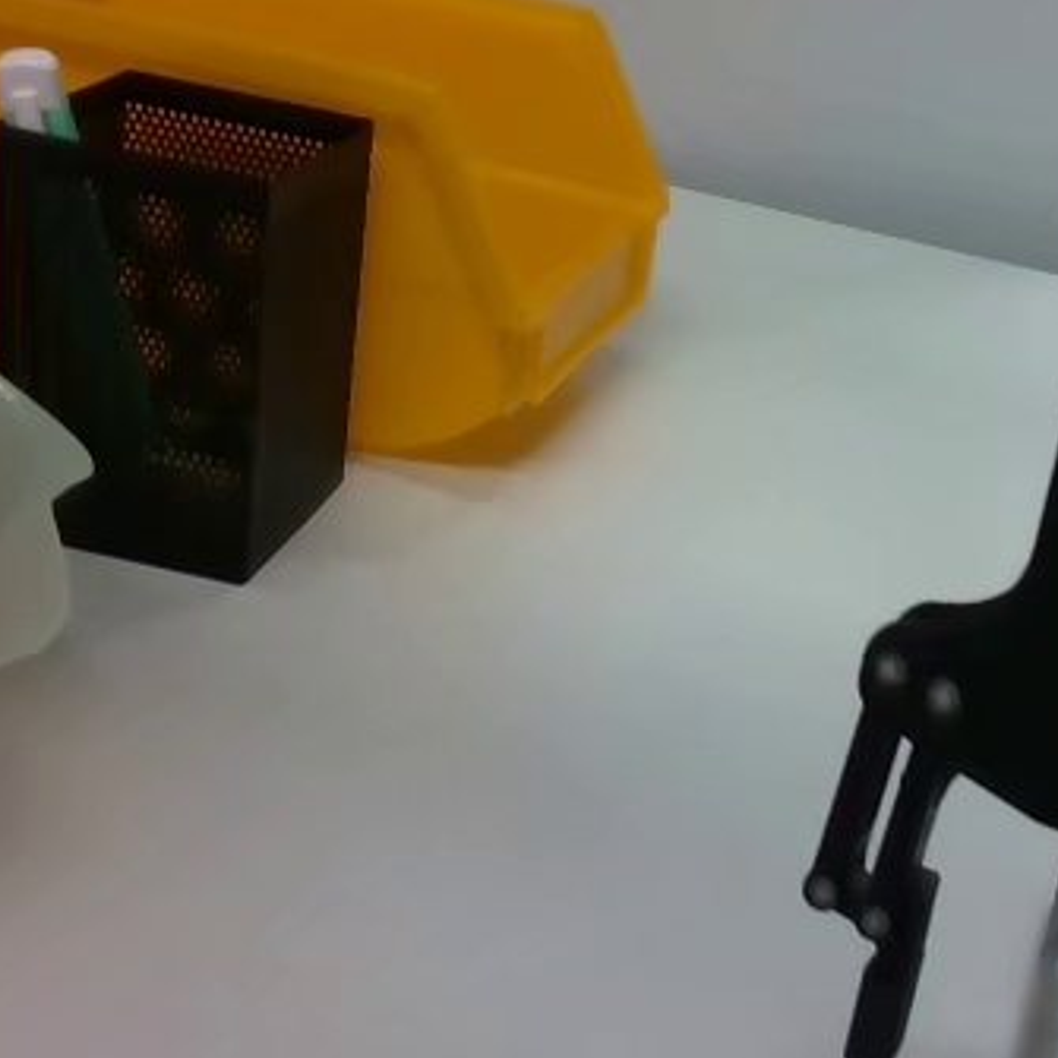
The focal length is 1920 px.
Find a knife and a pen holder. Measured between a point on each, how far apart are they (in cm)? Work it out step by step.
Knife: at (1046, 1046), depth ≈ 36.8 cm
Pen holder: at (181, 320), depth ≈ 47.0 cm
Offset across the image ≈ 24.1 cm
Depth offset = 47.0 - 36.8 = 10.2 cm
Distance = √(offset across the image² + depth offset²) = √(24.1² + 10.2²) = 26.2 cm
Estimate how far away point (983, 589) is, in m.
0.556
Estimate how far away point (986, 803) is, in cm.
45.5
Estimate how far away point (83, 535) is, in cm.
49.8
